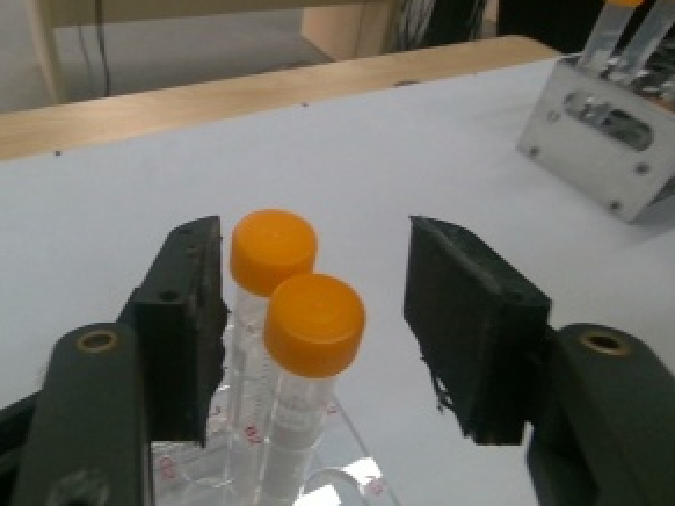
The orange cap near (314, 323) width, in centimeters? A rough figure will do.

2 centimeters.

